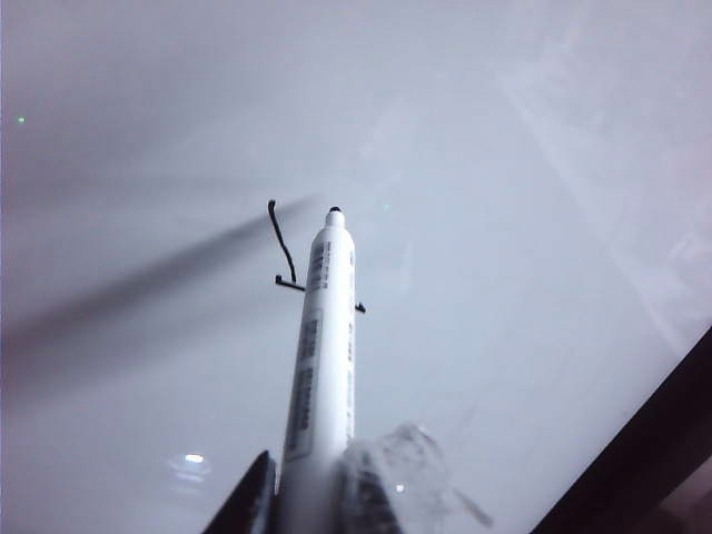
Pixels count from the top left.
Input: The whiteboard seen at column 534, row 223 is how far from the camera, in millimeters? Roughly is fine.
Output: That's 215mm.
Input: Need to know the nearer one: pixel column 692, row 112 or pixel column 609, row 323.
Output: Pixel column 692, row 112 is closest.
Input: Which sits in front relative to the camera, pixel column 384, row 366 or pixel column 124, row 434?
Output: Going with pixel column 384, row 366.
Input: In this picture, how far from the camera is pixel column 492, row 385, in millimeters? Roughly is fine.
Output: 272mm.
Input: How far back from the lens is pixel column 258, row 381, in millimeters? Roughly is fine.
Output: Close to 287mm.
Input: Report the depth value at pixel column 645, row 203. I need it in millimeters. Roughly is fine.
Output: It's roughly 206mm from the lens.
